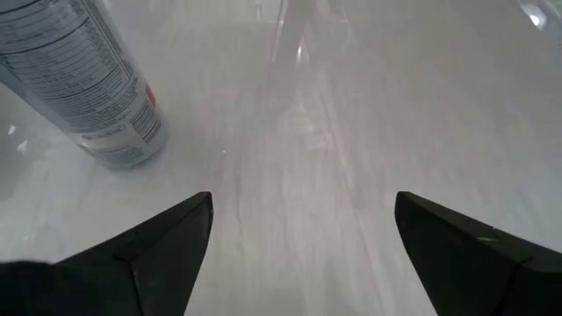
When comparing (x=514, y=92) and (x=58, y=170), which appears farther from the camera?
(x=514, y=92)

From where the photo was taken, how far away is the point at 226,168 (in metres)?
0.202

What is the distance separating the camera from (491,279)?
0.066 m

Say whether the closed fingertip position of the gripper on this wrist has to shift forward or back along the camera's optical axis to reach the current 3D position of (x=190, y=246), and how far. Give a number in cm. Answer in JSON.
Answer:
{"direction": "back", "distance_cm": 2.4}

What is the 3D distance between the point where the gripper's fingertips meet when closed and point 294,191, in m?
0.086

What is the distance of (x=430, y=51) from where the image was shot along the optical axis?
263mm

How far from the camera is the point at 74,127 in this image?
0.156 meters

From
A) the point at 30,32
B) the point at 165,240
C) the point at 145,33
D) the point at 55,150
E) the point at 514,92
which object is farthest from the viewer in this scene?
the point at 145,33

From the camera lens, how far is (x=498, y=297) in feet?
0.211

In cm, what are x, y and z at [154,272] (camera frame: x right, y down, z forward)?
(-2.9, 2.7, 6.6)

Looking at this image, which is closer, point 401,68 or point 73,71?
point 73,71

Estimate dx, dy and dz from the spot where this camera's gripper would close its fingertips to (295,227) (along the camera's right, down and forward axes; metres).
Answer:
(-0.001, 0.026, 0.074)

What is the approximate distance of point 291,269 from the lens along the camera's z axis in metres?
0.171

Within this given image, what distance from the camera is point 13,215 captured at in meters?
0.184

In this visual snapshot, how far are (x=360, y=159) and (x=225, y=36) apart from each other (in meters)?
0.172

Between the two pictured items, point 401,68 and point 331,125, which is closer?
point 331,125

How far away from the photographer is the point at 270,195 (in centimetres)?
19.3

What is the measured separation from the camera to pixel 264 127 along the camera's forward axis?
8.63 inches

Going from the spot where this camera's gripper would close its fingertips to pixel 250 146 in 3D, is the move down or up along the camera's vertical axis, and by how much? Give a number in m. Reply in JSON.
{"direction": "up", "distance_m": 0.027}

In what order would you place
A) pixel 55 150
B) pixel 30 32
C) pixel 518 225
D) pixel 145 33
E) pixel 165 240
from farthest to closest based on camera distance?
pixel 145 33, pixel 55 150, pixel 518 225, pixel 30 32, pixel 165 240

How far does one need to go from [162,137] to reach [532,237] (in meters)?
0.258

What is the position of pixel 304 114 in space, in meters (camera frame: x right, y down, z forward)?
(0.019, -0.034, 0.226)

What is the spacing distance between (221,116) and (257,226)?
9.2 centimetres

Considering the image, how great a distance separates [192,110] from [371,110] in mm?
143

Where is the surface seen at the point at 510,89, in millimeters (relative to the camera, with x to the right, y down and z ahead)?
(198, -59, 241)

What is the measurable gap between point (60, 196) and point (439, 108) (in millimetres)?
290
